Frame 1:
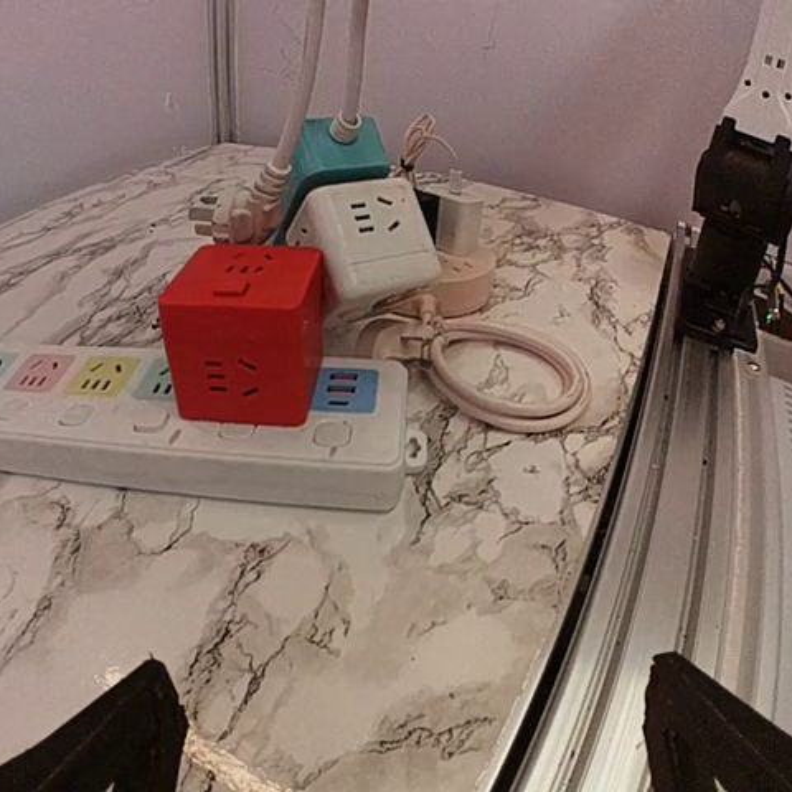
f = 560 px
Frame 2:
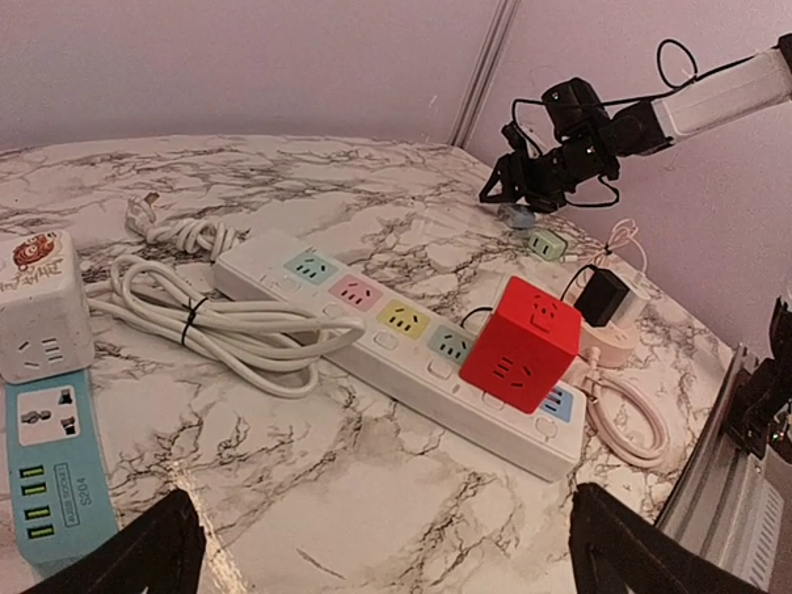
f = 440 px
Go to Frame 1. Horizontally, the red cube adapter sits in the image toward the left.
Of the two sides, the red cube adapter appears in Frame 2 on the right.
